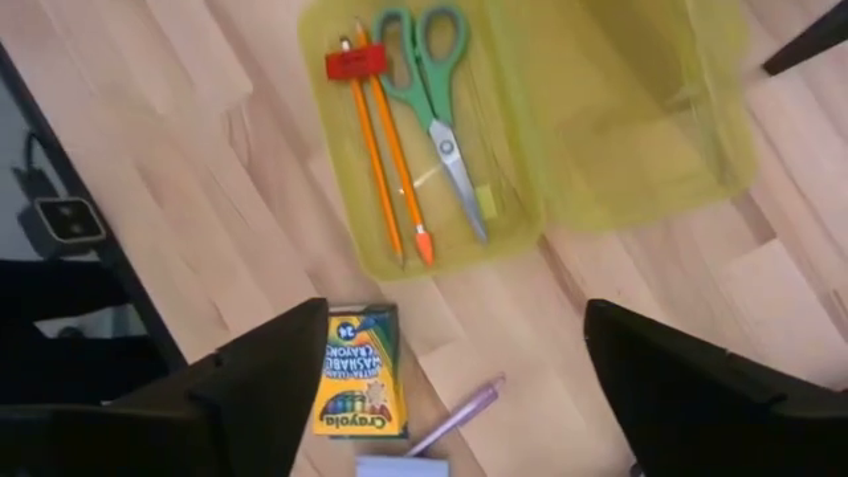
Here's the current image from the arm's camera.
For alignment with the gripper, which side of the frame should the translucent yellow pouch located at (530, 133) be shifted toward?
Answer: left
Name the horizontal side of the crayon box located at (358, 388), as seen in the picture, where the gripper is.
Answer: right
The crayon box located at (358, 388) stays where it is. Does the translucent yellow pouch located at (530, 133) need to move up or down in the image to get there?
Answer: down
